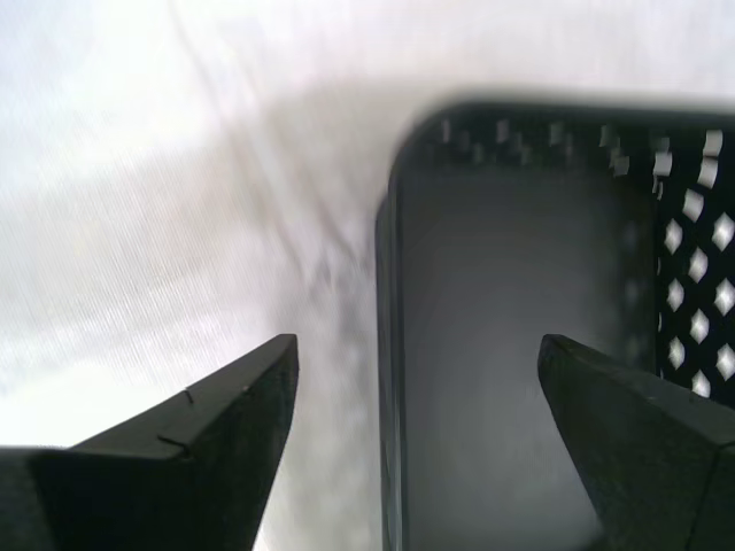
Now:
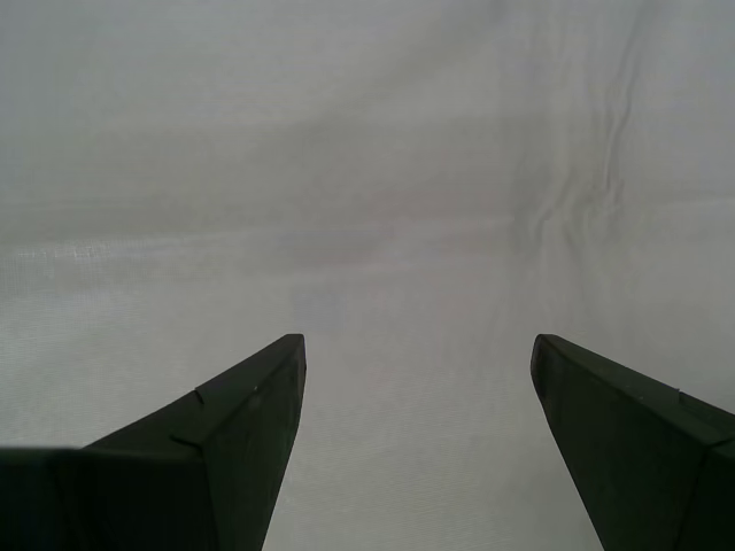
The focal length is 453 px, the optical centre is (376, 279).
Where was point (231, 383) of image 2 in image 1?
on the gripper
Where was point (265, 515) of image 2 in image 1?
on the gripper
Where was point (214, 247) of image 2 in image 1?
out of view
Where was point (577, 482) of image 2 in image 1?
on the gripper
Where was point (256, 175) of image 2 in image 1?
out of view
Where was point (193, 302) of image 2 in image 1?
out of view
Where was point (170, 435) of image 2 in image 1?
on the gripper
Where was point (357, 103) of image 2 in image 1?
out of view
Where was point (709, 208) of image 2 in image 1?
out of view
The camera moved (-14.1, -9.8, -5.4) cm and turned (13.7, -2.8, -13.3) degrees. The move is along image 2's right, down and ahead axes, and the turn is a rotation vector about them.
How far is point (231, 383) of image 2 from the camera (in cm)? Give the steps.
Match in image 1: it moves with the camera, so can't triangulate
Depth by eye: about 7.6 cm
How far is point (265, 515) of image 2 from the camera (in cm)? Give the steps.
Match in image 1: it moves with the camera, so can't triangulate
Depth by eye: about 8.0 cm
